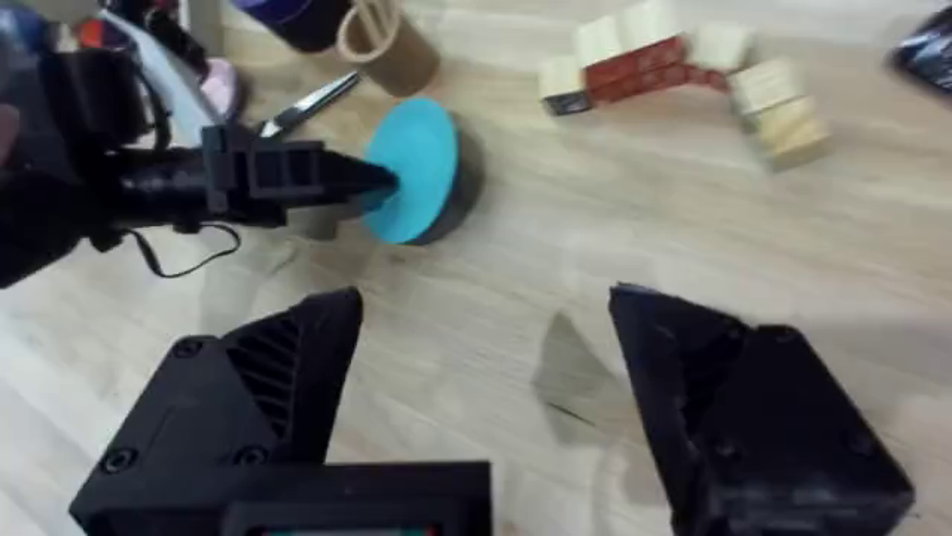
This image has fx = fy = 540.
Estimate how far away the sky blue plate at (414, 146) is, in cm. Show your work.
Actual size ~ 11.5 cm
Opposite edges: (409, 242), (412, 99)
Size in pixels = sqrt((412 - 409)**2 + (242 - 99)**2) = 143 px
Distance from the camera = focal length * actual size / size in pixels = 540 * 11.5 / 143 = 43.4 cm
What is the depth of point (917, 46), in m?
0.309
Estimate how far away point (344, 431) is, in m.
0.421
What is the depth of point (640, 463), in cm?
33.0
